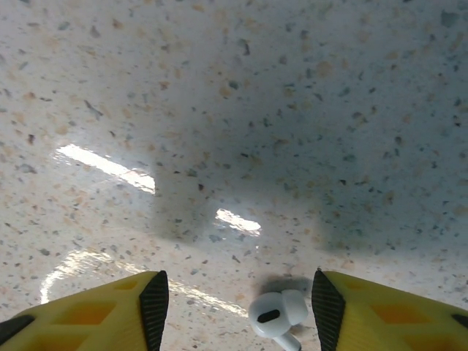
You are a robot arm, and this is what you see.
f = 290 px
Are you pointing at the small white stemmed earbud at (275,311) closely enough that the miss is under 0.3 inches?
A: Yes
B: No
B
